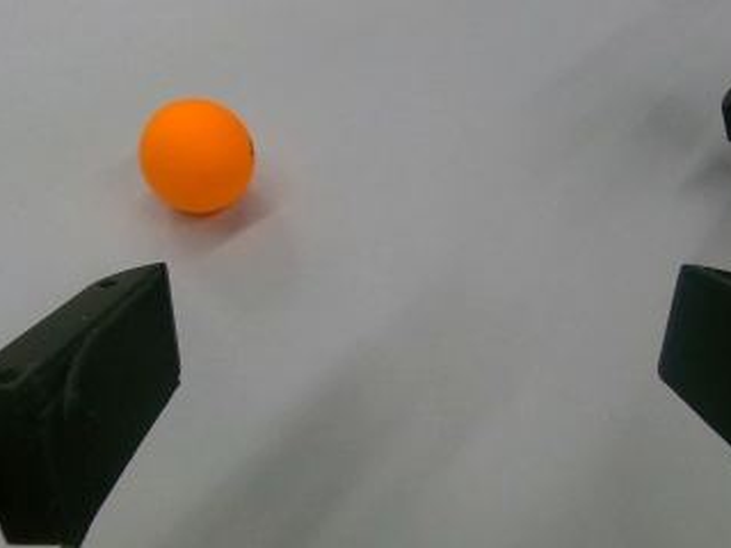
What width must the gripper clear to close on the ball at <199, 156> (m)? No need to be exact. It measures about 0.04 meters.
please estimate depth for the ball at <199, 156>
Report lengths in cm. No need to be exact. I'd estimate 17 centimeters.
